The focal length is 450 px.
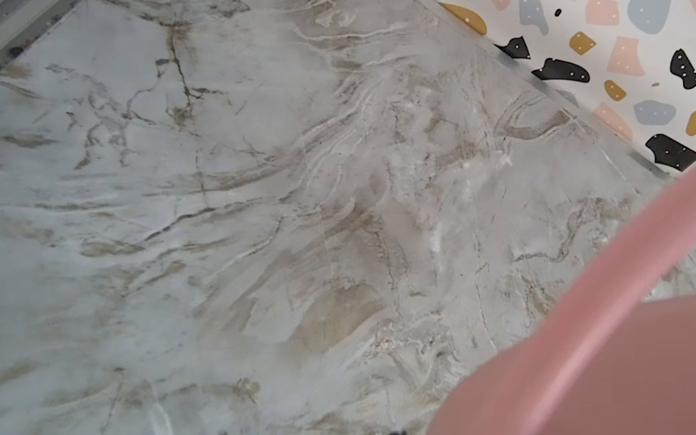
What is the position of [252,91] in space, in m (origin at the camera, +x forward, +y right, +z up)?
(0.318, -0.060, 0.079)

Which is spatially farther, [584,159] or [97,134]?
[584,159]

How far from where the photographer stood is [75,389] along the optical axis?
243mm

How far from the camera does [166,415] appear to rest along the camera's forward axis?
24.8 centimetres

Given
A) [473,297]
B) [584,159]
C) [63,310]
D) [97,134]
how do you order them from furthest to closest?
[584,159] > [473,297] > [97,134] > [63,310]

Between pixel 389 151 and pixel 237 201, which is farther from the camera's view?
pixel 389 151

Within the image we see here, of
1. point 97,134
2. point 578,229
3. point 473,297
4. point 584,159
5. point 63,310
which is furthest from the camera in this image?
point 584,159

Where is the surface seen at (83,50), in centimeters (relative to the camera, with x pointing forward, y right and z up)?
(29.7, -15.0, 9.2)

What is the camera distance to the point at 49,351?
0.806 feet

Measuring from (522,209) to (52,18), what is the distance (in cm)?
33.2

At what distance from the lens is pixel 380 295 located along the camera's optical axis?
0.970ft

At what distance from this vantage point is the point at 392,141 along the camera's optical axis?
33.6 cm

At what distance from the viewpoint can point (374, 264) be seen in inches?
11.85

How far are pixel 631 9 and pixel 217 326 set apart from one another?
0.387 metres

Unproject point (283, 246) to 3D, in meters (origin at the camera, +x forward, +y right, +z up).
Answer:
(0.290, -0.036, -0.016)

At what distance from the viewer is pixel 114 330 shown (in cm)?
25.5

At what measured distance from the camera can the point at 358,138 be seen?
1.079 feet

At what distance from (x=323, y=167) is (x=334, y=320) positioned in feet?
0.313

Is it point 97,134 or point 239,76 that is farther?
point 239,76

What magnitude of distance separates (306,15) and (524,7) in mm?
197

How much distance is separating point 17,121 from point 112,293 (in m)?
0.101

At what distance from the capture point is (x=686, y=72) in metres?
0.361
